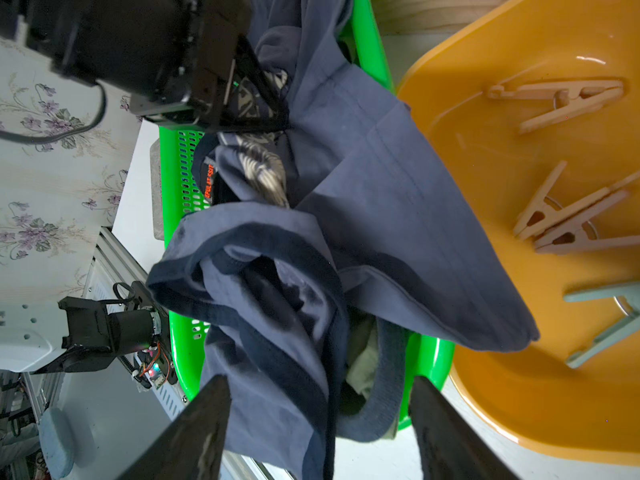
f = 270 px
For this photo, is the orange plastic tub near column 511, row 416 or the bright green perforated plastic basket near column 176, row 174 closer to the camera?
the orange plastic tub
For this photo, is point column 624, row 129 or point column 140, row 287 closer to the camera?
point column 624, row 129
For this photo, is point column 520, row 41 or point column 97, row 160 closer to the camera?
point column 520, row 41
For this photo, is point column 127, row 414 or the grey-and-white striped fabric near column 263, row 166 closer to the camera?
the grey-and-white striped fabric near column 263, row 166
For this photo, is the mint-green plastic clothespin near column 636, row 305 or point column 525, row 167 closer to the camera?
the mint-green plastic clothespin near column 636, row 305
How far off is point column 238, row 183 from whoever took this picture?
17.9 cm
